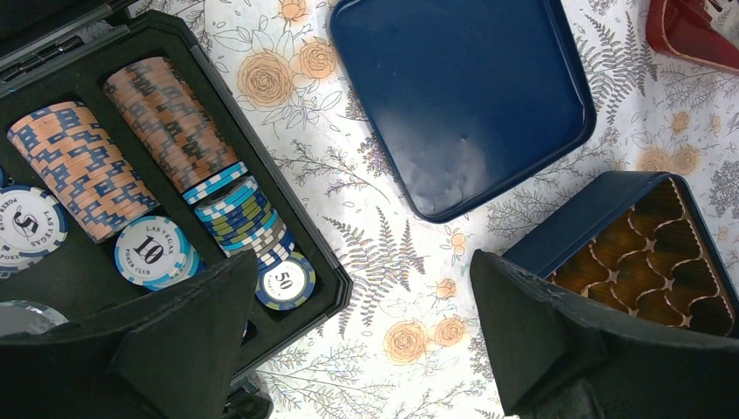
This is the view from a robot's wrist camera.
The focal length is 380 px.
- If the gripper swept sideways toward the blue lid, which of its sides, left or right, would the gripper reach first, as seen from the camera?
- Left.
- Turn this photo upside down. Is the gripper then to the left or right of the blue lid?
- Right.
